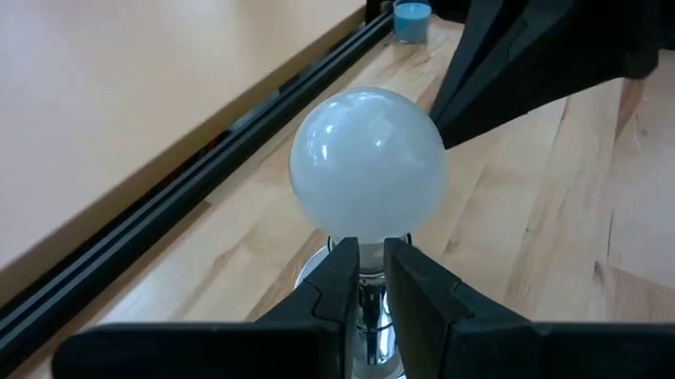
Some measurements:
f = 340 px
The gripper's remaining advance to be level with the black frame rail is 3.2 inches.
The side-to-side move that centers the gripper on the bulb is 0.1 inches left.
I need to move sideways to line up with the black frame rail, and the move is 7.9 inches left.
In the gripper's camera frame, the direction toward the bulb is up.
